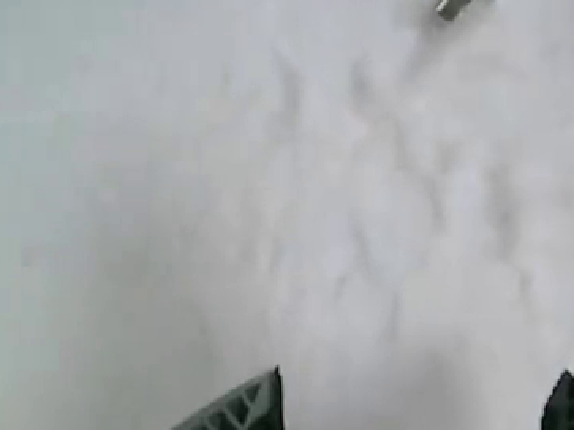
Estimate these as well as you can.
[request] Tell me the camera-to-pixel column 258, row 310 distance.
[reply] 16.3 cm
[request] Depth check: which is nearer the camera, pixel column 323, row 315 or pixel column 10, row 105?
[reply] pixel column 323, row 315
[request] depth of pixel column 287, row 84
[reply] 17.8 cm
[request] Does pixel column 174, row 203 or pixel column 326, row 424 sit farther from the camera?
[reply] pixel column 174, row 203
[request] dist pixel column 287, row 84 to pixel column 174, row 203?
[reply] 4.0 cm
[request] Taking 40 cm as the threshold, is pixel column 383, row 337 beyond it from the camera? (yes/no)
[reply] no
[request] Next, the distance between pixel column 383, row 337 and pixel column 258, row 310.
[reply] 3.0 cm
